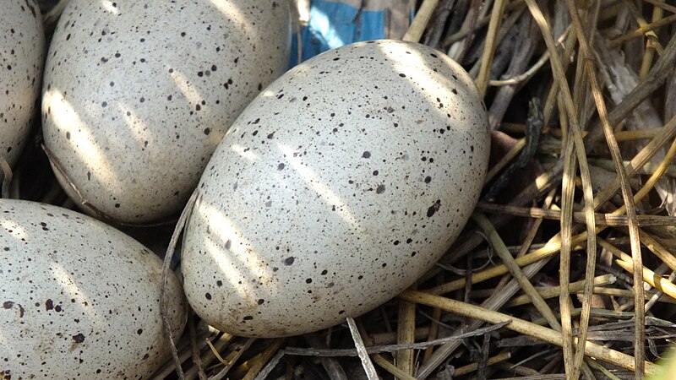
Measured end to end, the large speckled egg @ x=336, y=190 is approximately 5.0 centimetres.
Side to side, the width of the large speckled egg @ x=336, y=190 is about 3.4 centimetres.
